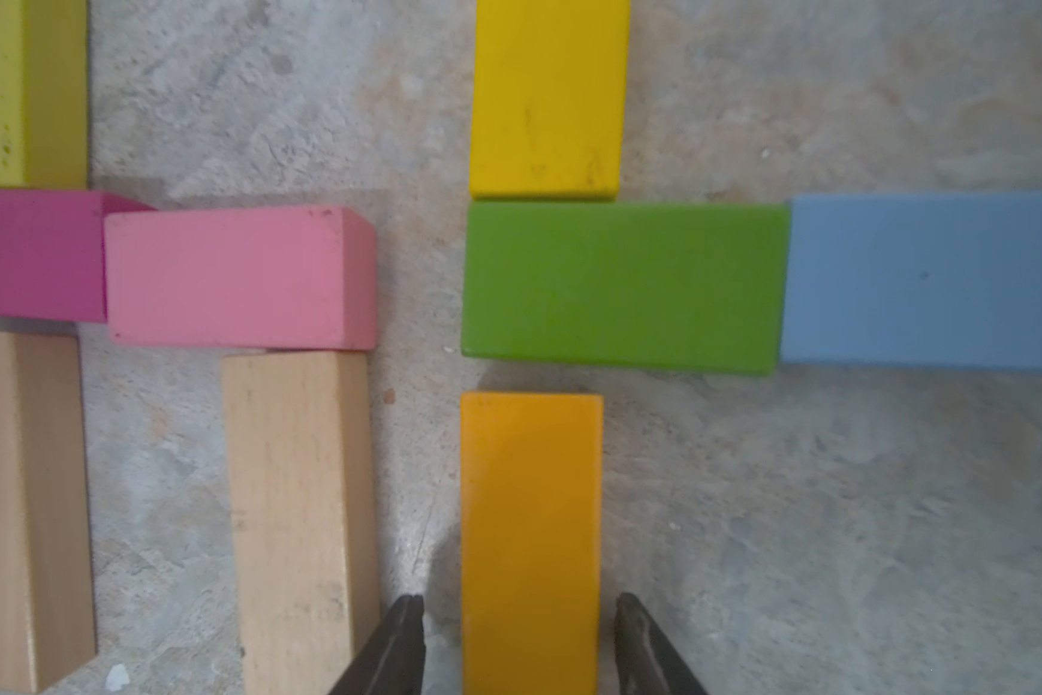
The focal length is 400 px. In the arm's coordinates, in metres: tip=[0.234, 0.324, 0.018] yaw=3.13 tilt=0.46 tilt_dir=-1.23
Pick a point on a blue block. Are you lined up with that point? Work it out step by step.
Blue block: pixel (929, 280)
Where the gripper would land: (516, 612)
Gap right in the picture ~ 0.076 m
Gap up in the picture ~ 0.069 m
Picture right, in the arm's axes = (cos(yaw), sin(yaw)) = (cos(3.13), sin(3.13)) = (-1.000, 0.012)
Picture up, in the arm's axes = (-sin(yaw), cos(yaw)) = (-0.012, -1.000)
Move = gap right * picture right + gap up * picture up = 0.076 * (-1.000, 0.012) + 0.069 * (-0.012, -1.000) = (-0.077, -0.068) m
Goal = tip + move = (0.234, 0.324) + (-0.077, -0.068) = (0.157, 0.256) m
Length of the move = sqrt((-0.077)**2 + (-0.068)**2) = 0.103 m
Lined up (within 0.02 m)? 0.103 >= 0.02, so no
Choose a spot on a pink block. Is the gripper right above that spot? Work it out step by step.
Pink block: pixel (265, 276)
Where the gripper would land: (516, 612)
Gap right in the picture ~ -0.055 m
Gap up in the picture ~ 0.072 m
Picture right, in the arm's axes = (cos(yaw), sin(yaw)) = (cos(3.13), sin(3.13)) = (-1.000, 0.012)
Picture up, in the arm's axes = (-sin(yaw), cos(yaw)) = (-0.012, -1.000)
Move = gap right * picture right + gap up * picture up = -0.055 * (-1.000, 0.012) + 0.072 * (-0.012, -1.000) = (0.054, -0.073) m
Goal = tip + move = (0.234, 0.324) + (0.054, -0.073) = (0.288, 0.251) m
Length of the move = sqrt(0.054**2 + (-0.073)**2) = 0.091 m
Lined up (within 0.02 m)? 0.091 >= 0.02, so no
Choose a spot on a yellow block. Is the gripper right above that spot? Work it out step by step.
Yellow block: pixel (529, 438)
Where the gripper would land: (516, 612)
Gap right in the picture ~ 0.005 m
Gap up in the picture ~ 0.040 m
Picture right, in the arm's axes = (cos(yaw), sin(yaw)) = (cos(3.13), sin(3.13)) = (-1.000, 0.012)
Picture up, in the arm's axes = (-sin(yaw), cos(yaw)) = (-0.012, -1.000)
Move = gap right * picture right + gap up * picture up = 0.005 * (-1.000, 0.012) + 0.040 * (-0.012, -1.000) = (-0.005, -0.040) m
Goal = tip + move = (0.234, 0.324) + (-0.005, -0.040) = (0.229, 0.284) m
Length of the move = sqrt((-0.005)**2 + (-0.040)**2) = 0.040 m
Lined up (within 0.02 m)? 0.040 >= 0.02, so no
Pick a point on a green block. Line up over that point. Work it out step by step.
Green block: pixel (593, 283)
Where the gripper would land: (516, 612)
Gap right in the picture ~ 0.017 m
Gap up in the picture ~ 0.069 m
Picture right, in the arm's axes = (cos(yaw), sin(yaw)) = (cos(3.13), sin(3.13)) = (-1.000, 0.012)
Picture up, in the arm's axes = (-sin(yaw), cos(yaw)) = (-0.012, -1.000)
Move = gap right * picture right + gap up * picture up = 0.017 * (-1.000, 0.012) + 0.069 * (-0.012, -1.000) = (-0.018, -0.069) m
Goal = tip + move = (0.234, 0.324) + (-0.018, -0.069) = (0.216, 0.255) m
Length of the move = sqrt((-0.018)**2 + (-0.069)**2) = 0.071 m
Lined up already (within 0.02 m)? 0.071 >= 0.02, so no
